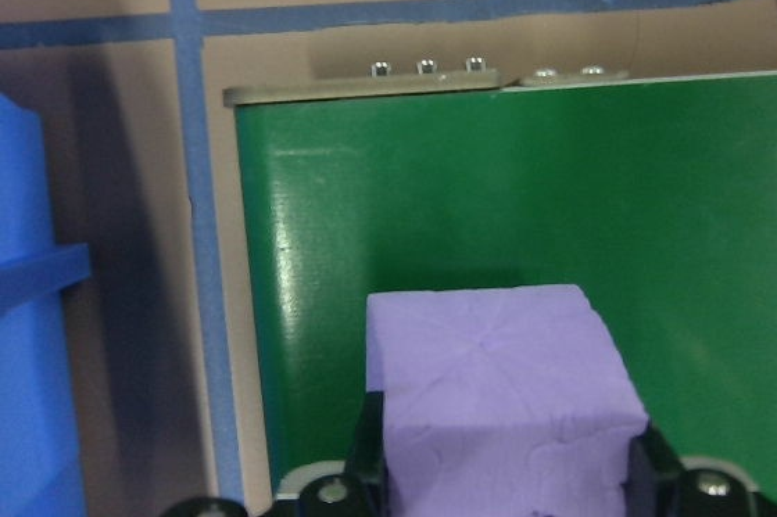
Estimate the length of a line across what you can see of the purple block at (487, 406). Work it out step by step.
True span ~ 5.5 cm
Edges: (386, 406), (643, 406)
Span in pixels = 643 - 386 = 257 px
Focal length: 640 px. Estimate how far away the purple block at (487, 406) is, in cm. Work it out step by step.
Distance = focal length * true span / span in pixels = 640 * 5.5 / 257 = 13.7 cm
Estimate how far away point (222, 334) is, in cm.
25.5
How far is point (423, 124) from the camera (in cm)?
19.0
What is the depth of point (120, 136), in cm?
24.8
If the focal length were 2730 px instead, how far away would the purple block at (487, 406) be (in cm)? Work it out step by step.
Distance = focal length * true span / span in pixels = 2730 * 5.5 / 257 = 58.4 cm
